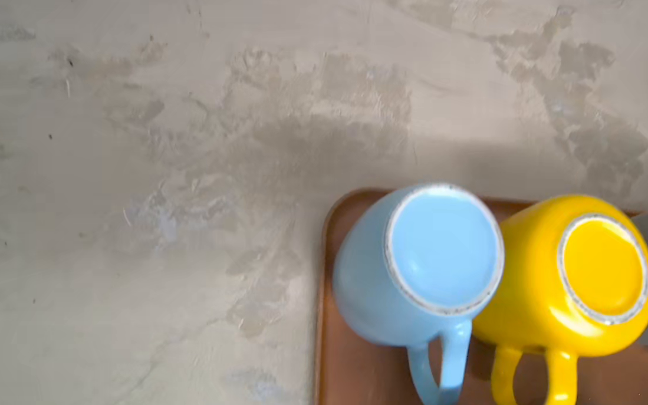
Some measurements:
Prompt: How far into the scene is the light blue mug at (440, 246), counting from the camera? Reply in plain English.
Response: Judging by eye, the light blue mug at (440, 246) is 0.173 meters from the camera.

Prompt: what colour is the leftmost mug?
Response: light blue

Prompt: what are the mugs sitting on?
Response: a brown tray

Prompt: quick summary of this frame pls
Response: A light blue mug and a yellow mug are upside down on a brown tray, which sits on a mottled grey-beige surface.

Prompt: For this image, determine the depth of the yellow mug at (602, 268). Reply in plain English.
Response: The range from the camera to the yellow mug at (602, 268) is 0.180 meters.

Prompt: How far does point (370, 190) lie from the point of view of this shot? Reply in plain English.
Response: The camera's distance to point (370, 190) comes out to 0.278 meters.

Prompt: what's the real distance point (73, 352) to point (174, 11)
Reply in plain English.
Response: As the crow flies, point (73, 352) to point (174, 11) is 0.230 meters.

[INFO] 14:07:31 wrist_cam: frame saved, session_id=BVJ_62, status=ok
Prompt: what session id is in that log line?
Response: BVJ_62

